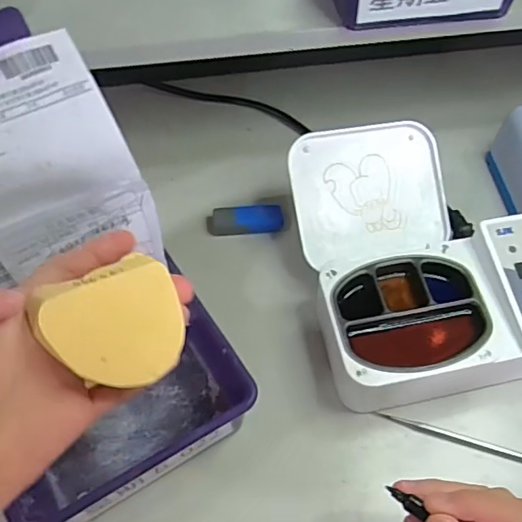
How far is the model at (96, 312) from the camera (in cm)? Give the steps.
Endpoints: (27, 320), (186, 320)
Real size ~ 8.2 cm
Size in the image = 186 - 27 = 159 px
Focal length ~ 530 px
Depth = focal length * real size / size in the image = 530 * 8.2 / 159 = 27.3 cm
